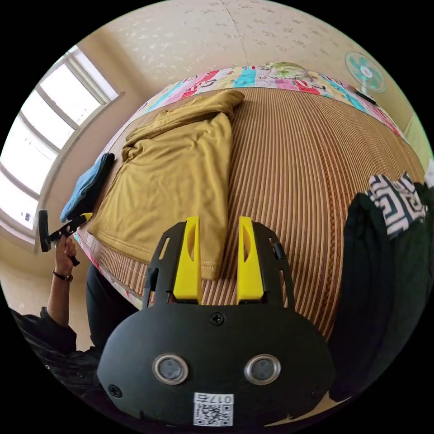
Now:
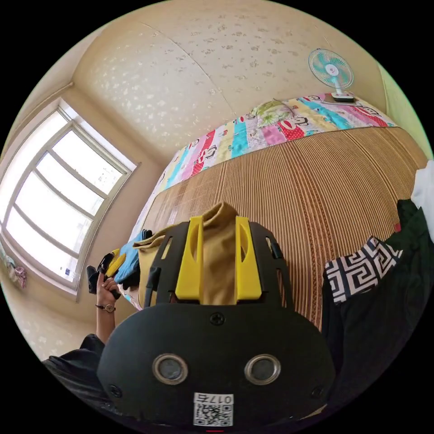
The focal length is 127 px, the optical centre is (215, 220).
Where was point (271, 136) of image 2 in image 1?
[282, 84]
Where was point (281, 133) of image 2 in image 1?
[295, 86]
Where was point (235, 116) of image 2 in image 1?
[246, 63]
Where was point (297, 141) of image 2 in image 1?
[312, 95]
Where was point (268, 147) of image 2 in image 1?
[278, 89]
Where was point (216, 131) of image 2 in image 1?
[220, 71]
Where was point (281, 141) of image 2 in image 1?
[294, 89]
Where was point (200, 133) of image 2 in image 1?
[201, 70]
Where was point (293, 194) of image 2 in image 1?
[304, 124]
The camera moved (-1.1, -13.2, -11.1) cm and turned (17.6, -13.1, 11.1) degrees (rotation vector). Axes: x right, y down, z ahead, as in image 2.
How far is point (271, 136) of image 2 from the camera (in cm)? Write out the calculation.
Same point in image 1: (282, 84)
Lens distortion: too large to triangulate
Depth ≈ 55.4 cm
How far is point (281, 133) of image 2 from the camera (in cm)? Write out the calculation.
Same point in image 1: (295, 86)
Lens distortion: too large to triangulate
Depth ≈ 52.1 cm
